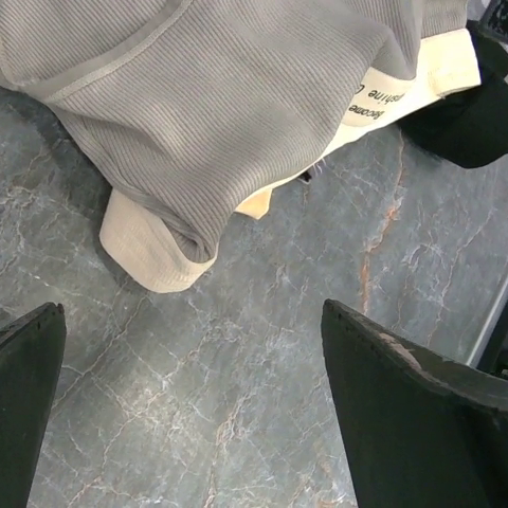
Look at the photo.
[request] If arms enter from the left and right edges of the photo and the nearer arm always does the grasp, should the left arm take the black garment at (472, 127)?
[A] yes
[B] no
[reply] [B]
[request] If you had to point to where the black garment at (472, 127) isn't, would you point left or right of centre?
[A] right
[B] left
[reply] [B]
